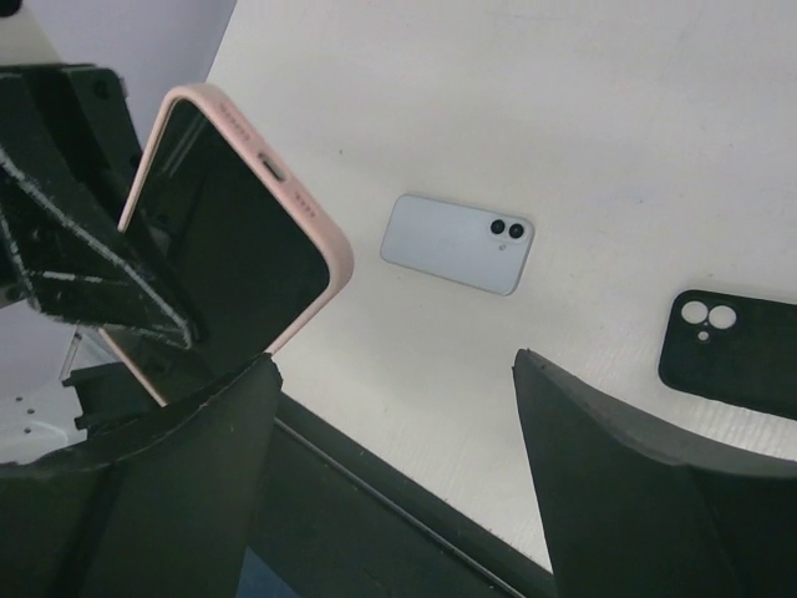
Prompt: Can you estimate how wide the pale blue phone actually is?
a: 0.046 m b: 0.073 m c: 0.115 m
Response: b

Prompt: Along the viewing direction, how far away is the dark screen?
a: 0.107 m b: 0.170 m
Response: b

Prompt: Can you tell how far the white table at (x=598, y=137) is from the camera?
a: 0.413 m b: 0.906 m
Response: a

